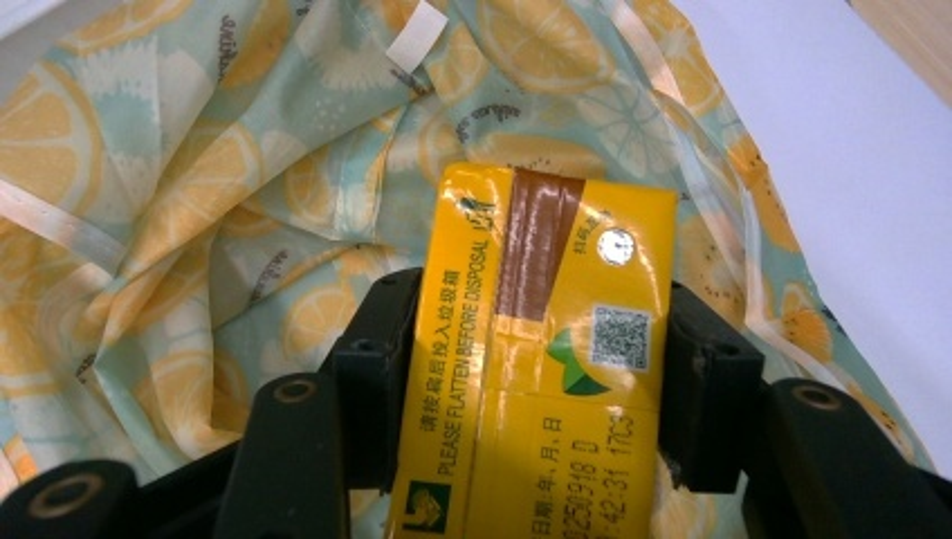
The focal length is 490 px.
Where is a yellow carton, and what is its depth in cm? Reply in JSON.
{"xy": [531, 441], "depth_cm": 6.1}
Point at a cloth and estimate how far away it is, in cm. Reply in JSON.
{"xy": [230, 147], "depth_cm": 13.0}
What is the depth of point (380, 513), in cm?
15.7
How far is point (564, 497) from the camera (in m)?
0.059
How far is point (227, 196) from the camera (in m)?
0.132
